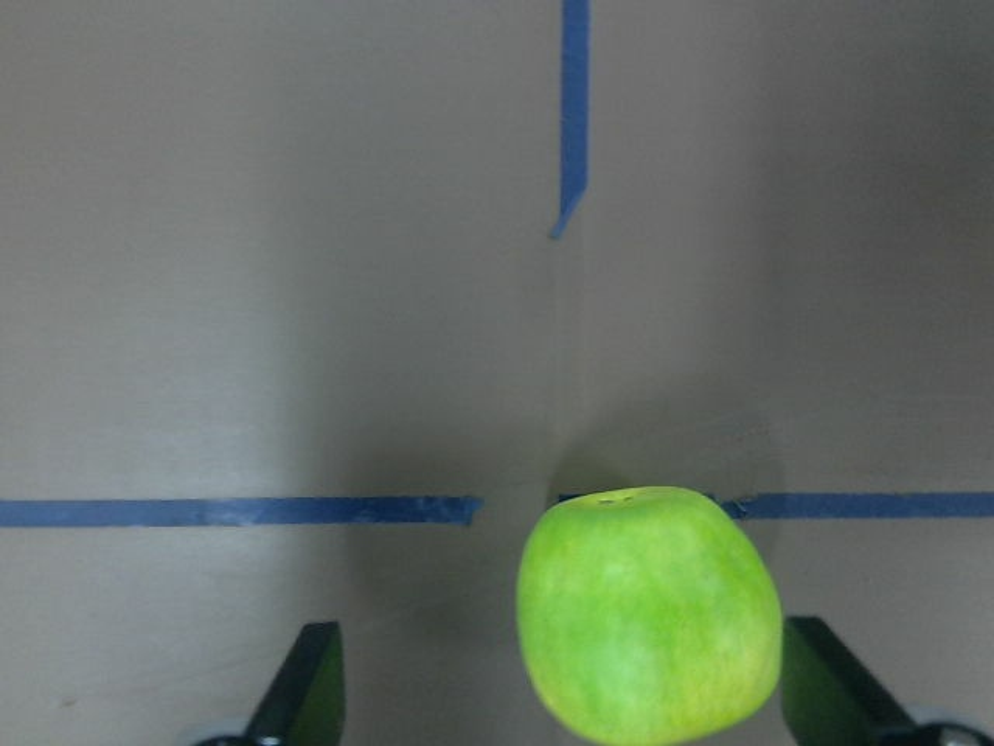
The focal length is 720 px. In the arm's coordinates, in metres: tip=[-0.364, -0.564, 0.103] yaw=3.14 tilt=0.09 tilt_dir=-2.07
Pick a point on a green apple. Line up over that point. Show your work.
Green apple: at (649, 622)
Going straight down, the gripper lands at: (535, 559)
Gap right in the picture ≈ 0.029 m
Gap up in the picture ≈ -0.012 m
Picture right, in the arm's axes = (cos(yaw), sin(yaw)) = (cos(3.14), sin(3.14)) = (-1.000, 0.002)
Picture up, in the arm's axes = (-sin(yaw), cos(yaw)) = (-0.002, -1.000)
Move = gap right × picture right + gap up × picture up = 0.029 × (-1.000, 0.002) + (-0.012) × (-0.002, -1.000) = (-0.029, 0.012) m
Target = tip + move = (-0.364, -0.564) + (-0.029, 0.012) = (-0.393, -0.552) m
Length of the move = √((-0.029)² + 0.012²) = 0.031 m
Lined up before the move (within 0.02 m)? 0.031 ≥ 0.02, so no
